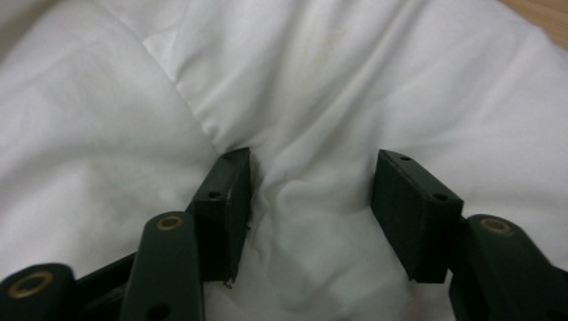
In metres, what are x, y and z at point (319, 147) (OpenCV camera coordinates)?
(0.014, -0.005, 0.114)

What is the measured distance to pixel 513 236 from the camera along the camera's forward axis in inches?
2.53

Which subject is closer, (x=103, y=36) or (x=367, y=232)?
(x=367, y=232)

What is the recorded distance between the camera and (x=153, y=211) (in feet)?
0.360

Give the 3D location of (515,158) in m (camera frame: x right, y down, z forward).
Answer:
(0.089, -0.001, 0.111)

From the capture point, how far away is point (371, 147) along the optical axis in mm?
118

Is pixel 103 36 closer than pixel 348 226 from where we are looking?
No

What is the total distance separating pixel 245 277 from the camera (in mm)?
98

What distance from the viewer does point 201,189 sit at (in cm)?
8.0

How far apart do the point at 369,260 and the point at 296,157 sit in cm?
4.4

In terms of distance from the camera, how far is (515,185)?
0.354ft

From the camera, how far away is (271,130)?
125 mm

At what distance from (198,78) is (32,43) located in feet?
0.338

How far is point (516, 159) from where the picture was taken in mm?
110

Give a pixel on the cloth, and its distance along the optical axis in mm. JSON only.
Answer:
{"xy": [315, 86], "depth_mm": 123}

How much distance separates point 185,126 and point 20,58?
0.347ft

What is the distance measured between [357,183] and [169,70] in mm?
98
